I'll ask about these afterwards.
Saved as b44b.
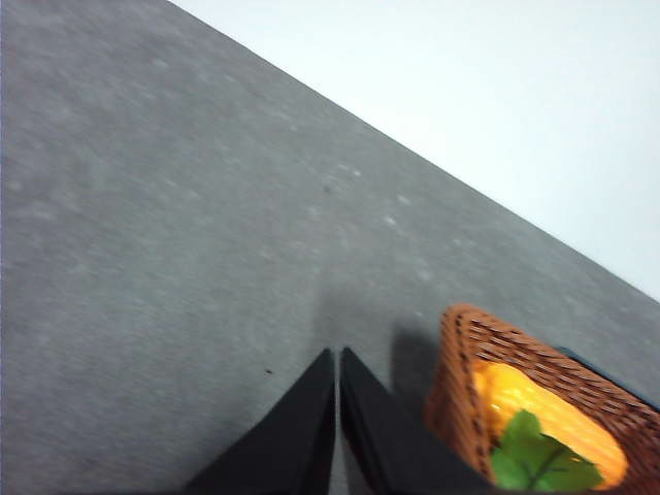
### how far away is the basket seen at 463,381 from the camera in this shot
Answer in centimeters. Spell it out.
twenty-five centimetres

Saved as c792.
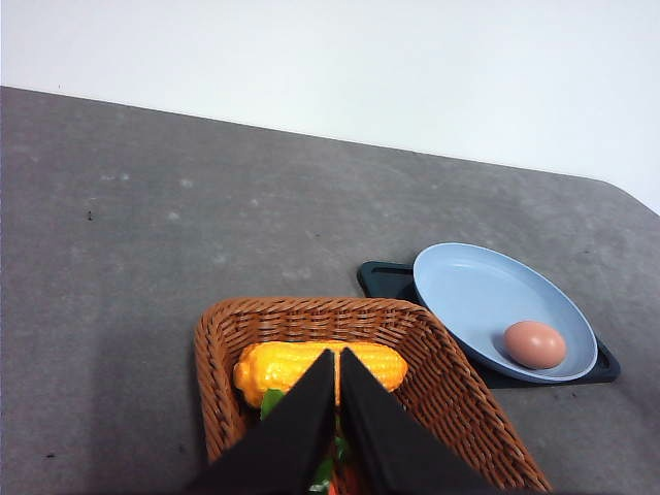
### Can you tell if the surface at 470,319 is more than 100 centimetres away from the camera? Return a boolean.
false

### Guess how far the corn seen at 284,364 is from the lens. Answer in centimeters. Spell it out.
thirty-one centimetres

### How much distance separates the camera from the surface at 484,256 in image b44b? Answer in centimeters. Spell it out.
fifty-eight centimetres

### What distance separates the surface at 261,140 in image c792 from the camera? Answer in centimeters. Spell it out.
seventy-three centimetres

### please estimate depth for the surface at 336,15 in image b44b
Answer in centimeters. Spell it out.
sixty-six centimetres

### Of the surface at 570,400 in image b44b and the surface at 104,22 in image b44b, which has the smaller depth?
the surface at 570,400 in image b44b

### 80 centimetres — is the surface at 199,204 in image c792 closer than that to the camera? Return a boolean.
true

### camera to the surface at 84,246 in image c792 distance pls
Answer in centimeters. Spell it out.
forty-three centimetres

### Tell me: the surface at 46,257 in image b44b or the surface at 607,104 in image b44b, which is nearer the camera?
the surface at 46,257 in image b44b

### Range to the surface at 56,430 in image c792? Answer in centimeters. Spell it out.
twenty-nine centimetres

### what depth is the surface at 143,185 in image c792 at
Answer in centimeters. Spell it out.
fifty-three centimetres

